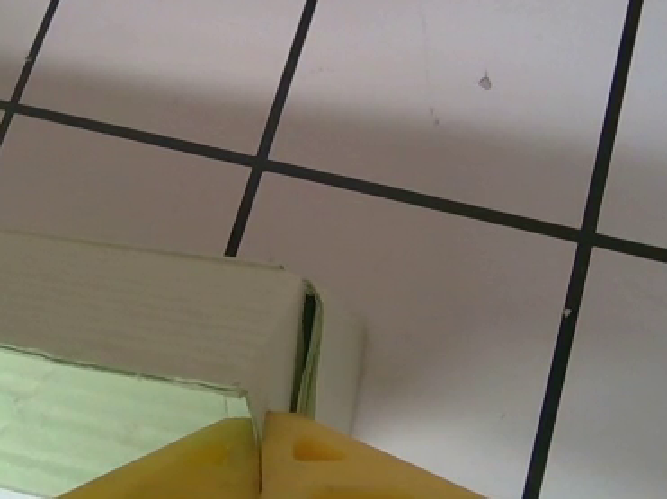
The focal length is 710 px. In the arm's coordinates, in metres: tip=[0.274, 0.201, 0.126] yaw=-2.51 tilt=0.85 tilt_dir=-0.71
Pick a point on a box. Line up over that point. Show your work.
Box: pixel (6, 359)
Where the gripper would land: (362, 459)
Gap right in the image ≈ -0.036 m
Gap up in the image ≈ 0.014 m
Image right, in the arm's axes = (cos(yaw), sin(yaw)) = (cos(-2.51), sin(-2.51)) = (-0.807, -0.590)
Image up, in the arm's axes = (-sin(yaw), cos(yaw)) = (0.590, -0.807)
Move = gap right × image right + gap up × image up = -0.036 × (-0.807, -0.590) + 0.014 × (0.590, -0.807) = (0.037, 0.010) m
Target = tip + move = (0.274, 0.201) + (0.037, 0.010) = (0.311, 0.211) m
Length of the move = √(0.037² + 0.010²) = 0.038 m
Lined up before moving (within 0.02 m)? 0.038 ≥ 0.02, so no
